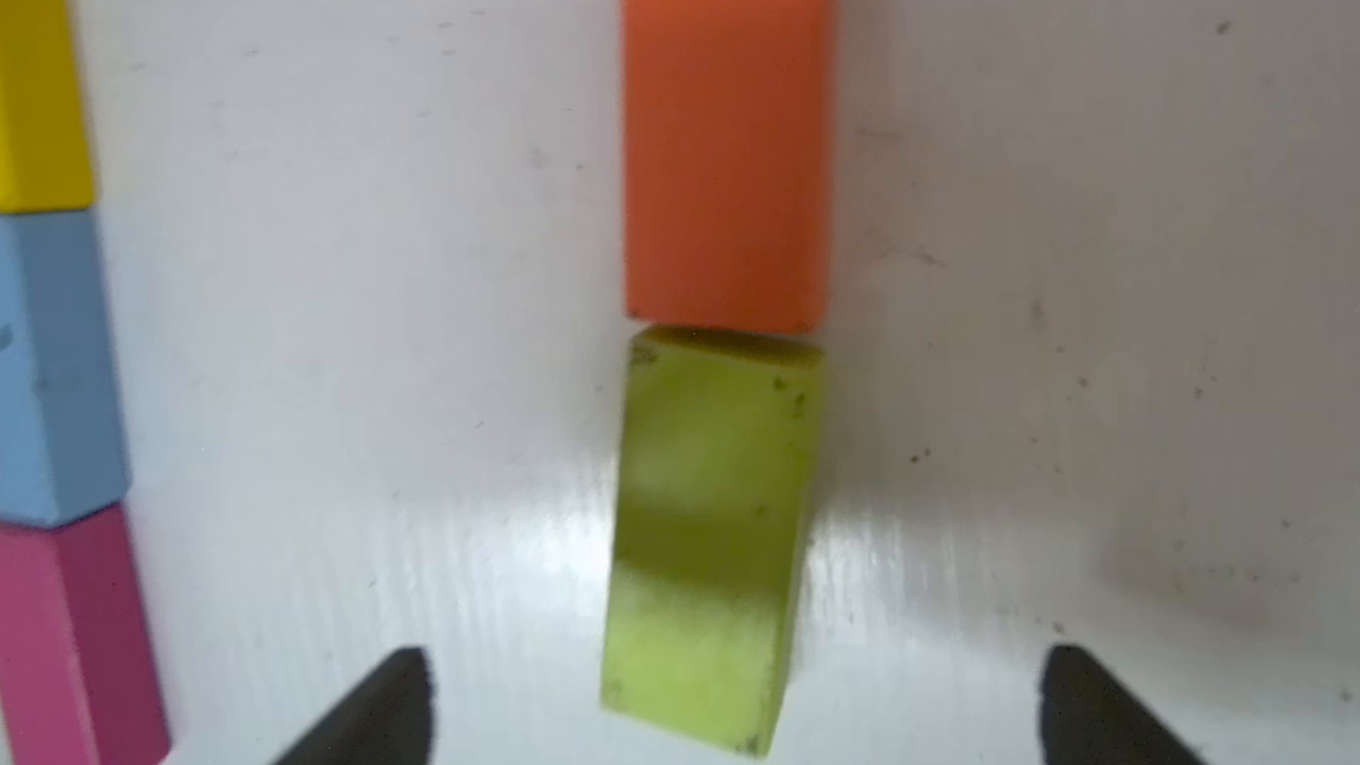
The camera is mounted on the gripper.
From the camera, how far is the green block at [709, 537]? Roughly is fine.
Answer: 0.11 m
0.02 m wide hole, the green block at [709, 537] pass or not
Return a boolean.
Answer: False
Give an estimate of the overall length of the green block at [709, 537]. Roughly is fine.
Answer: 0.06 m
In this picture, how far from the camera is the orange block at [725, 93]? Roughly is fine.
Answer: 0.10 m
